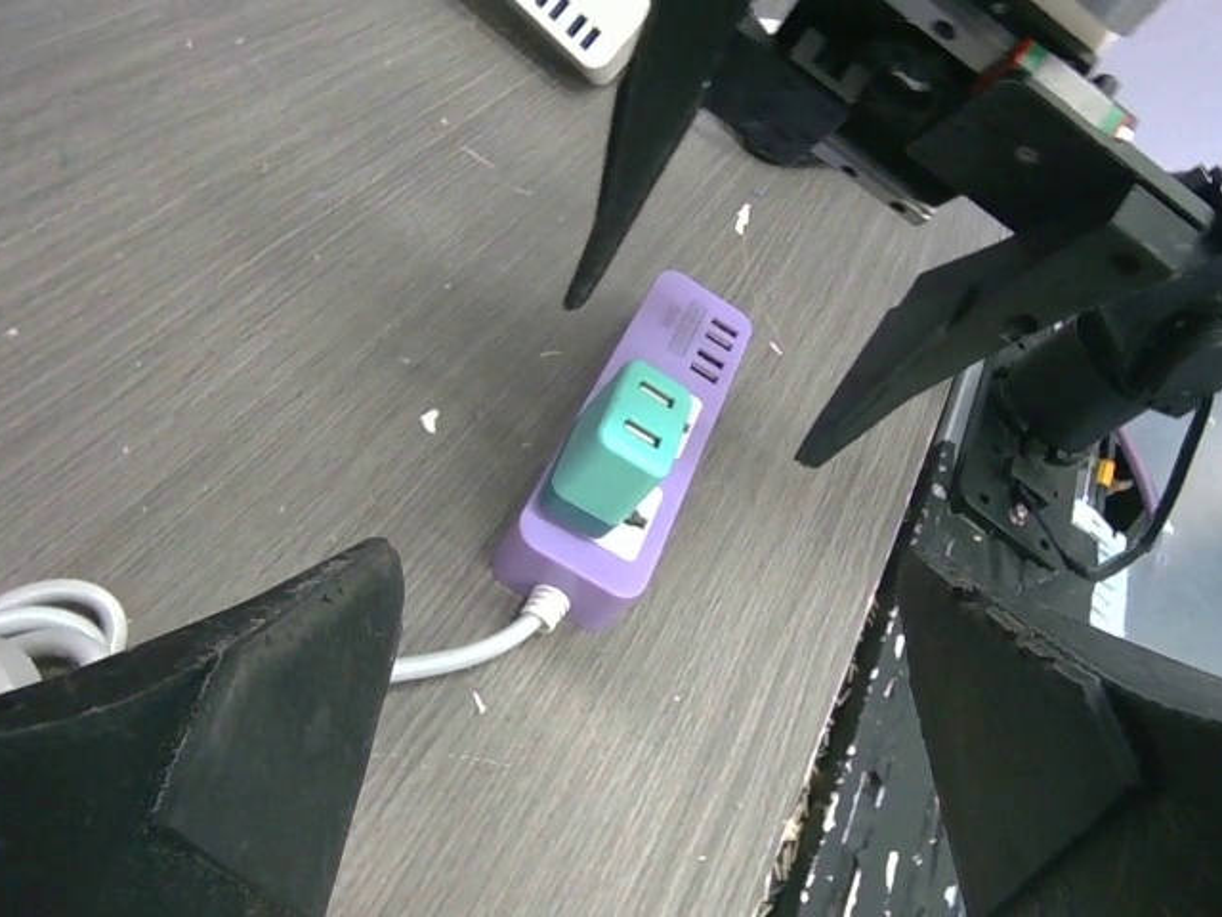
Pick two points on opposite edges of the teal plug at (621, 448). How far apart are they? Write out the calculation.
Actual span ≈ 5.0 cm
Edges: (581, 513), (667, 377)
Span in the image = √((667 − 581)² + (513 − 377)²) = 161 px
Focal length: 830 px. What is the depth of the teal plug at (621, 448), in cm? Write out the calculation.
Distance = focal length × actual span ÷ span in the image = 830 × 5.0 ÷ 161 = 25.8 cm
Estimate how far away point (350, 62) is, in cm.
38.3
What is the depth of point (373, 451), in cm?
29.2
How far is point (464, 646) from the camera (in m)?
0.264
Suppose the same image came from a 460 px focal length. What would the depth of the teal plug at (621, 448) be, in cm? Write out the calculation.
Distance = focal length × actual span ÷ span in the image = 460 × 5.0 ÷ 161 = 14.3 cm
